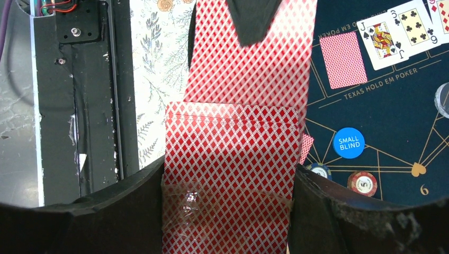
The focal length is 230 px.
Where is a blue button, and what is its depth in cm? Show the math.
Location: (348, 138)
Endpoints: (333, 143), (364, 143)
Size in pixels = 364 - 333 = 31 px
Physical size: about 5.0 cm
Distance = focal length * physical size / size in pixels = 230 * 5.0 / 31 = 37.1 cm
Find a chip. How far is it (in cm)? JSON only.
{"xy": [362, 182], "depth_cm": 35.4}
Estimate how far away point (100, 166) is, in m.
0.37
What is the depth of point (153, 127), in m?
0.38
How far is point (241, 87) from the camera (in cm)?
11.5
